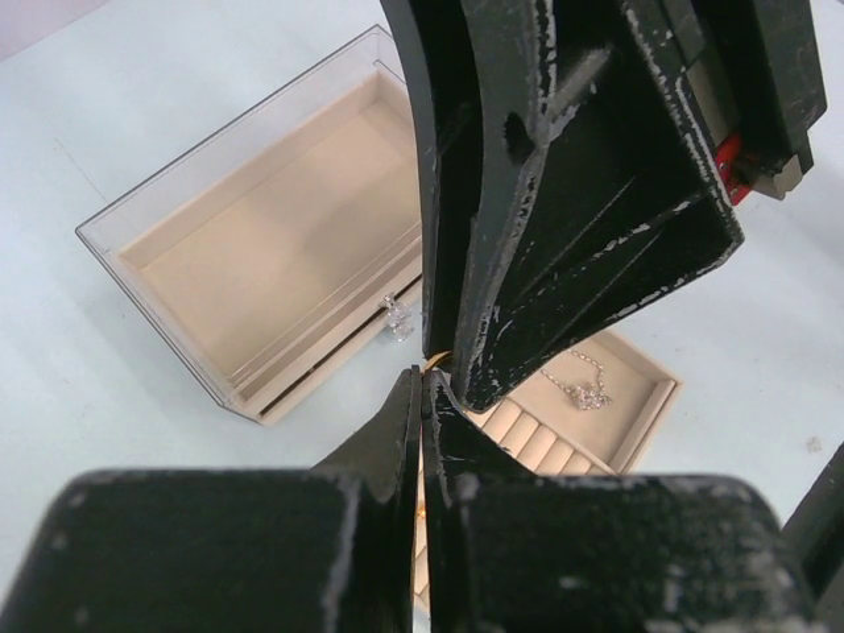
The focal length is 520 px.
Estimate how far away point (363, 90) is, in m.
0.376
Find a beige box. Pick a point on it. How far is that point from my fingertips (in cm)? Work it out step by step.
Where the fingertips would meet: at (420, 381), depth ≈ 14.9 cm
Beige box: at (261, 249), depth ≈ 35.3 cm
Forward = object depth - fingertip depth = 35.3 - 14.9 = 20.4 cm
Right of the fingertips ≈ -11.1 cm
Down from the fingertips ≈ -6.6 cm
Total distance = √(forward² + right² + down²) = √(20.4² + (-11.1)² + (-6.6)²) = 24.1 cm
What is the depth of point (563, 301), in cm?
13.1
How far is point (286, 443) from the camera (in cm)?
35.7
